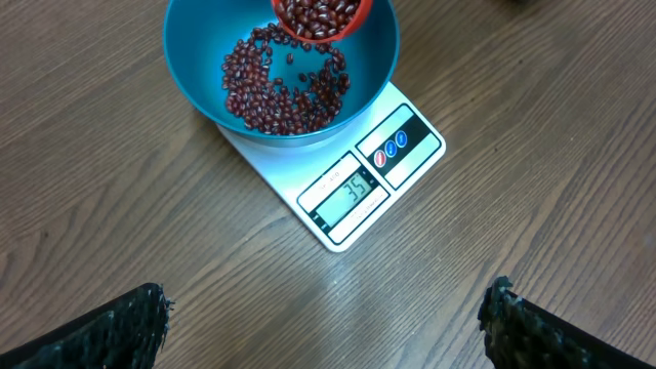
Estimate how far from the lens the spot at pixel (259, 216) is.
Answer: 12.0 in.
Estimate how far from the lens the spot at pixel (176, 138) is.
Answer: 12.5 in.
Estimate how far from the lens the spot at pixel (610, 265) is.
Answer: 12.4 in.
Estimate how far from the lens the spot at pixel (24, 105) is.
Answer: 12.4 in.
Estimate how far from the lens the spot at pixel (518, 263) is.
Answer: 12.2 in.
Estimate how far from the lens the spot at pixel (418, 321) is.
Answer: 11.5 in.
